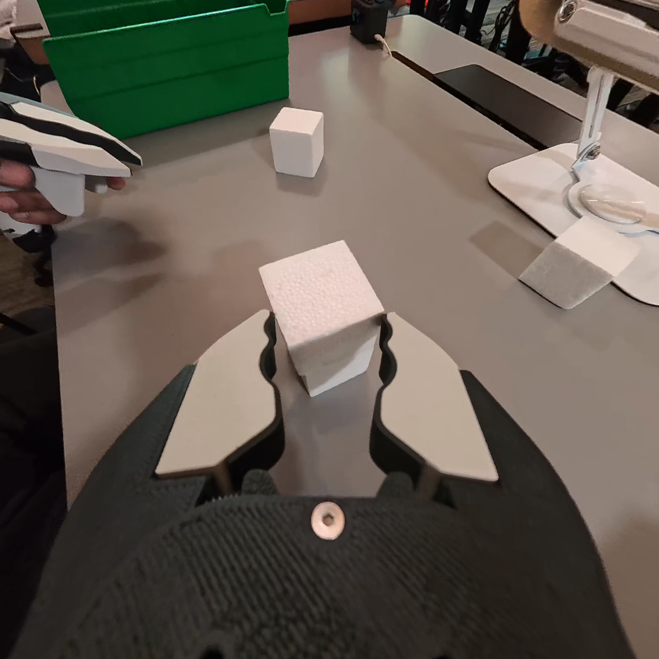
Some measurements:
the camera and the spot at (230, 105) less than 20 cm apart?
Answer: no
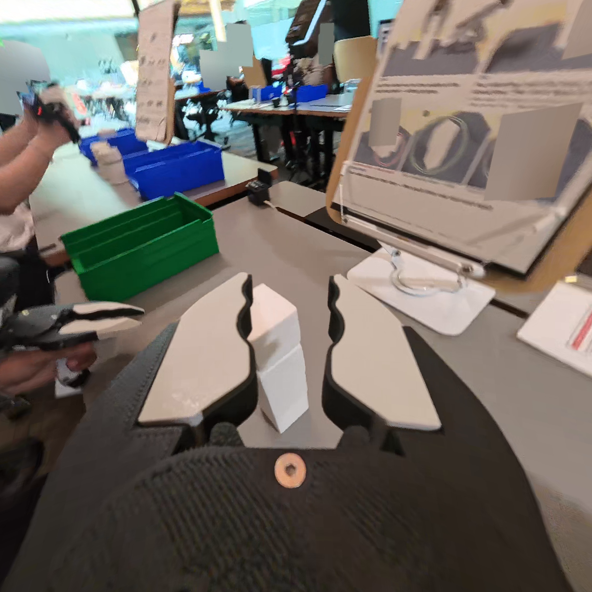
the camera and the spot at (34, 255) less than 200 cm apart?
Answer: yes
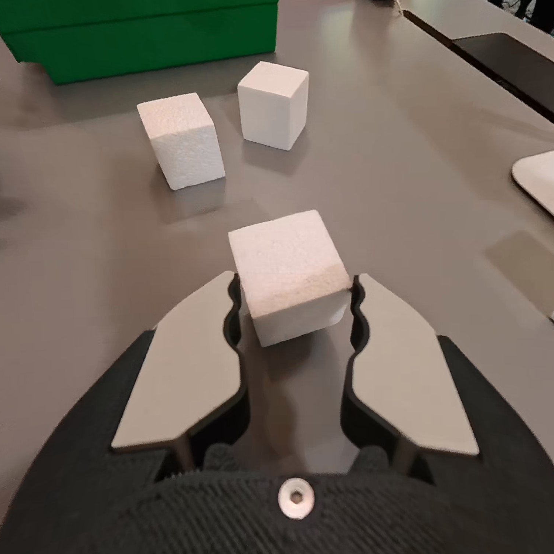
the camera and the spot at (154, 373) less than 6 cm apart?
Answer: no
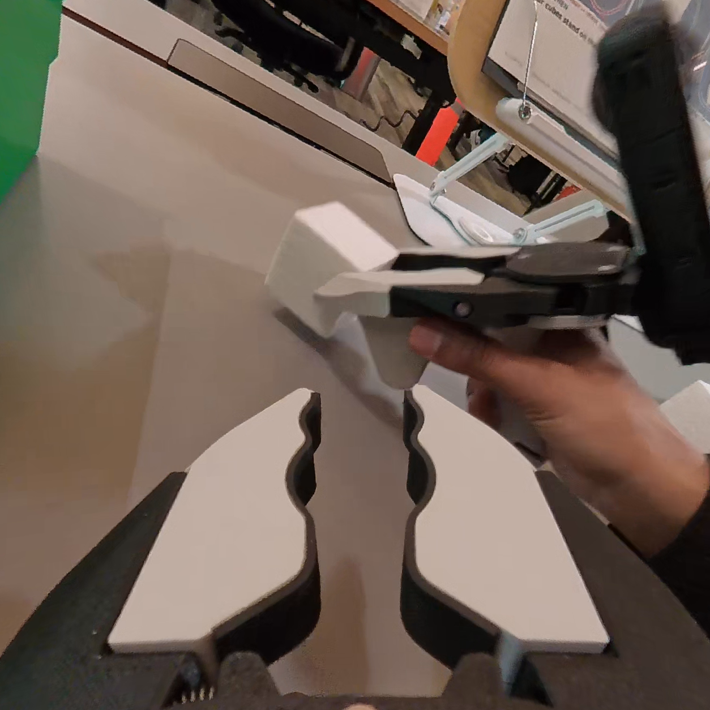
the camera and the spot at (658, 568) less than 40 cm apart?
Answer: yes
